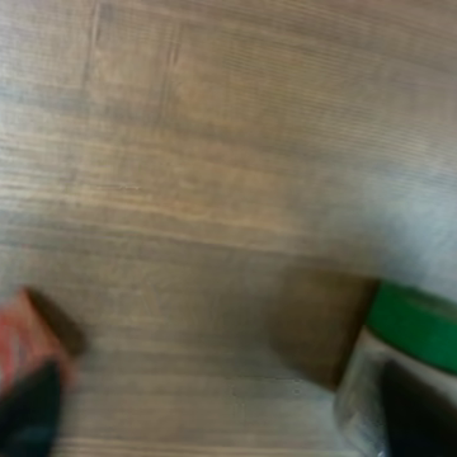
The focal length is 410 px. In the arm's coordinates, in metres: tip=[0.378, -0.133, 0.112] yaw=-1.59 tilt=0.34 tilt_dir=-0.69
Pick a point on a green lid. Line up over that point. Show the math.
Green lid: at (432, 329)
Spot straight below the gripper: (170, 248)
Error right in the picture ≈ 0.118 m
Error up in the picture ≈ -0.032 m
Picture right, in the arm's axes = (cos(yaw), sin(yaw)) = (cos(-1.59), sin(-1.59)) = (-0.019, -1.000)
Picture up, in the arm's axes = (-sin(yaw), cos(yaw)) = (1.000, -0.019)
Move = error right × picture right + error up × picture up = 0.118 × (-0.019, -1.000) + (-0.032) × (1.000, -0.019) = (-0.034, -0.117) m
New position = tip + move = (0.378, -0.133) + (-0.034, -0.117) = (0.344, -0.250) m
Distance to move = √((-0.034)² + (-0.117)²) = 0.122 m
Lined up already (within 0.02 m)? 0.122 ≥ 0.02, so no
